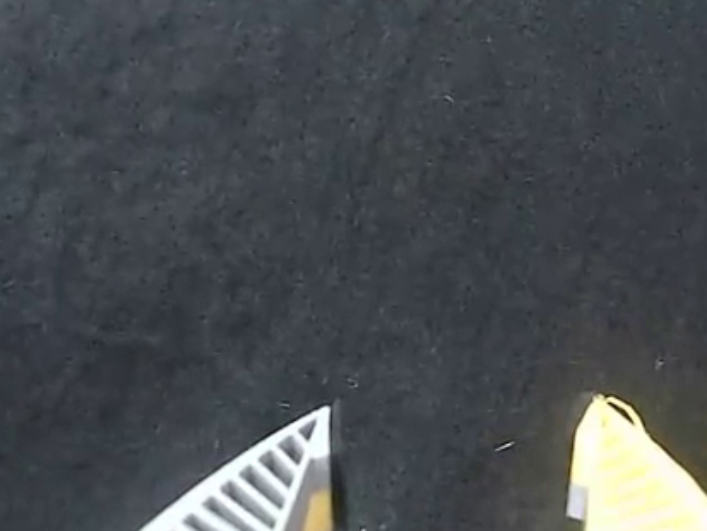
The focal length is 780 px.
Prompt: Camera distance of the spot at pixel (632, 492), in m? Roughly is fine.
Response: 0.11

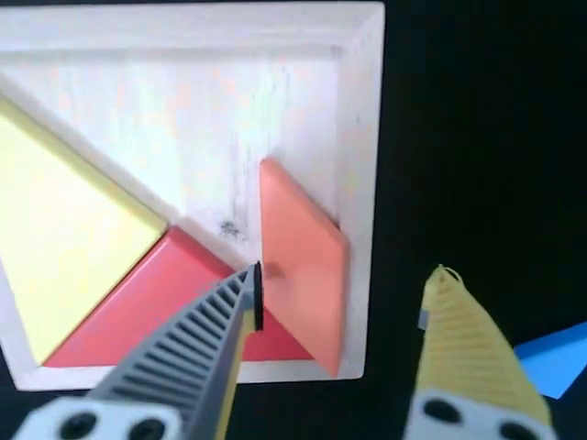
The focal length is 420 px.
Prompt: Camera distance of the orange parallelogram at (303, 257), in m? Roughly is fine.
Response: 0.13

